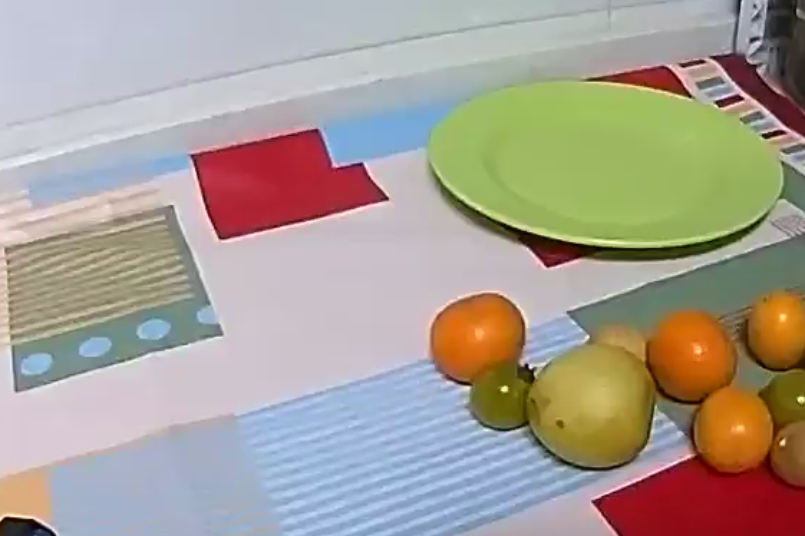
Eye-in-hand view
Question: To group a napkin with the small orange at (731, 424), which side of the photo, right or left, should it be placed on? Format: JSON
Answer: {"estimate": "right"}

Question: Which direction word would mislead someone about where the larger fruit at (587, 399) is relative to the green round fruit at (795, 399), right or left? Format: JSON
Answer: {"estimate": "right"}

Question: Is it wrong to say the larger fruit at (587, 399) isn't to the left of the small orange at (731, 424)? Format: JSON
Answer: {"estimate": "yes"}

